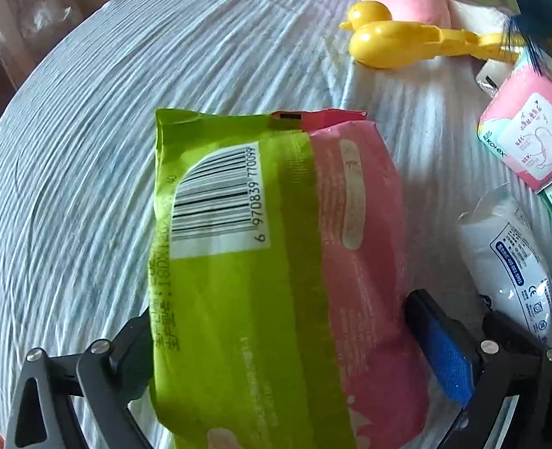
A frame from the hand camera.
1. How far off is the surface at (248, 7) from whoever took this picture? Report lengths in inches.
7.8
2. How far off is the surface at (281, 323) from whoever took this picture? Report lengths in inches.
2.8
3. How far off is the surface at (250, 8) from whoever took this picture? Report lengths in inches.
7.7
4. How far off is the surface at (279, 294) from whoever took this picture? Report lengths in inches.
2.9
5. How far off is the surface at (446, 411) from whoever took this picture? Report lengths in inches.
3.8
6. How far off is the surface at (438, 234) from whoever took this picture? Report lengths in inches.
5.2
